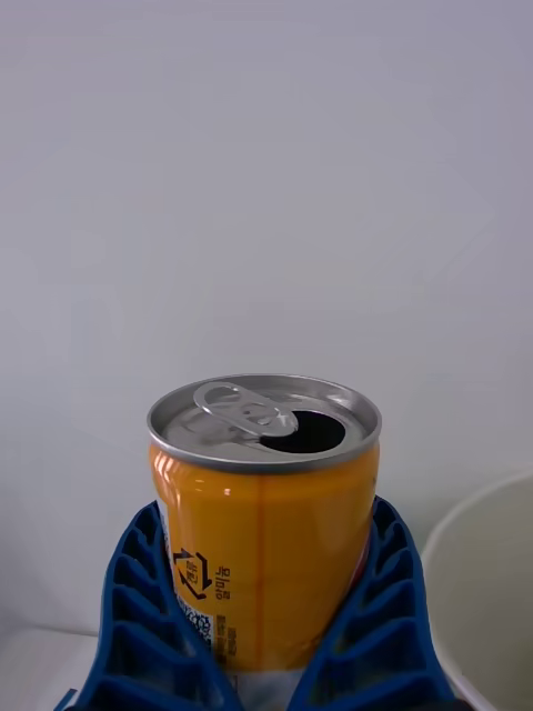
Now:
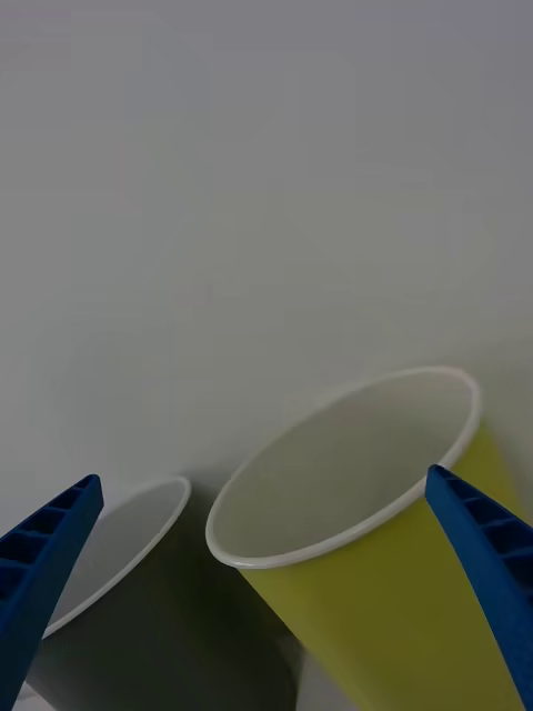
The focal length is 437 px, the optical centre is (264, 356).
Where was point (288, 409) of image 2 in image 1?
[487, 464]
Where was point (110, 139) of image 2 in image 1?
[350, 89]
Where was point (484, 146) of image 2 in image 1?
out of view
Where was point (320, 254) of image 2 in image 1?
out of view
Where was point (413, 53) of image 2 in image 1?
out of view
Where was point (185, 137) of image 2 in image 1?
[465, 103]
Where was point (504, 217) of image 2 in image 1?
out of view
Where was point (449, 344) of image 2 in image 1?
out of view
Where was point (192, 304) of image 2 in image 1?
[400, 319]
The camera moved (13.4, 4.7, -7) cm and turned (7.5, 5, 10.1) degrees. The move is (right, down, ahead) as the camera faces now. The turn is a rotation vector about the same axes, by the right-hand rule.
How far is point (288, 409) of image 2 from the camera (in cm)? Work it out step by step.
Same point in image 1: (487, 464)
Lens distortion: small
Without the rotation = (487, 464) rotated by (-7.5, -5, -10.1) degrees = (468, 483)
Parallax in x = 468 − 288 = 180 px
Pixels from centre = 468 − 264 = 204 px
Depth = (focal length × move right − pixels from centre × move ahead) ÷ parallax = (437 × 13.4 − 204 × (-7)) ÷ 180 = (5855.8 − (-1428)) ÷ 180 = 7283.8 ÷ 180 = 40.5 cm
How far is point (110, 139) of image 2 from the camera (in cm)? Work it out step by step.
Same point in image 1: (350, 89)
Lens distortion: small
Without the rotation = (350, 89) rotated by (-7.5, -5, -10.1) degrees = (267, 157)
Parallax in x = 267 − 110 = 157 px
Pixels from centre = 267 − 264 = 3 px
Depth = (focal length × move right − pixels from centre × move ahead) ÷ parallax = (437 × 13.4 − 3 × (-7)) ÷ 157 = (5855.8 − (-21)) ÷ 157 = 5876.8 ÷ 157 = 37.4 cm
